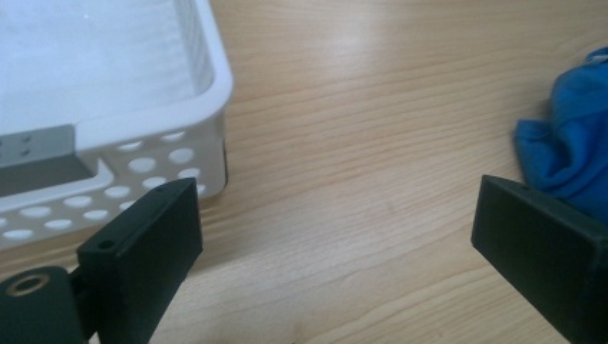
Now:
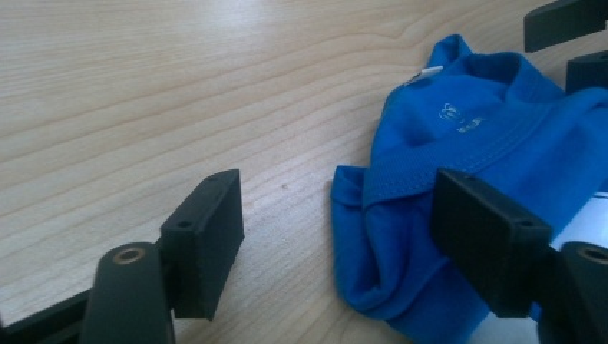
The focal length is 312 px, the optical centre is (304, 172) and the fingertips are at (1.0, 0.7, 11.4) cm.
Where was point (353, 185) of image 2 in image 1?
[535, 129]
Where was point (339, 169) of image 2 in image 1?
[520, 121]
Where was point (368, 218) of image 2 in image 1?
[561, 131]
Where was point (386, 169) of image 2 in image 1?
[573, 104]
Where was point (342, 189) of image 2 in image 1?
[526, 131]
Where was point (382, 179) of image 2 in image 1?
[571, 108]
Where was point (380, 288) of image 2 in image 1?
[571, 167]
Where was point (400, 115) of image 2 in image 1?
[576, 81]
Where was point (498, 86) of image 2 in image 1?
out of view
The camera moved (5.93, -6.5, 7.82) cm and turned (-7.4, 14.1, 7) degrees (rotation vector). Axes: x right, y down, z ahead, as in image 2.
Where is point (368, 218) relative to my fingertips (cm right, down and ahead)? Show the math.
Same point in image 1: (561, 131)
Lens distortion: small
Corrected for the turn = (561, 131) rotated by (7.4, -14.1, -7) degrees = (449, 75)
Parallax in y = 75 - 218 = -143 px
Pixels from centre = 75 - 172 = -97 px
Depth = (focal length * move down - pixels from centre * move ahead) / parallax = (312 * (-6.5) - (-97) * 7.82) / (-143) = (-2028 - (-758.54)) / (-143) = -1269.46 / (-143) = 8.9 cm
Right of the camera = (x - centre x) * depth / focal length = (368 - 304) * 8.9 / 312 = 1.8 cm
Down from the camera = (y - centre y) * depth / focal length = (218 - 172) * 8.9 / 312 = 1.3 cm
Offset = (right, down, depth) - fingertips = (1.8, 1.3, 8.9) - (1.0, 0.7, 11.4) = (0.8, 0.6, -2.5) cm
Between the fingers? maybe
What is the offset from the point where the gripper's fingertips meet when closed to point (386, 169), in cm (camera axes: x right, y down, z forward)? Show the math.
Same point in image 1: (573, 104)
Lens distortion: small
Corrected for the turn = (573, 104) rotated by (7.4, -14.1, -7) degrees = (457, 50)
Parallax in y = 50 - 169 = -119 px
Pixels from centre = 50 - 172 = -122 px
Depth = (focal length * move down - pixels from centre * move ahead) / parallax = (312 * (-6.5) - (-122) * 7.82) / (-119) = (-2028 - (-954.04)) / (-119) = -1073.96 / (-119) = 9.0 cm
Right of the camera = (x - centre x) * depth / focal length = (386 - 304) * 9.0 / 312 = 2.4 cm
Down from the camera = (y - centre y) * depth / focal length = (169 - 172) * 9.0 / 312 = -0.1 cm
Offset = (right, down, depth) - fingertips = (2.4, -0.1, 9.0) - (1.0, 0.7, 11.4) = (1.4, -0.8, -2.4) cm
Between the fingers? maybe
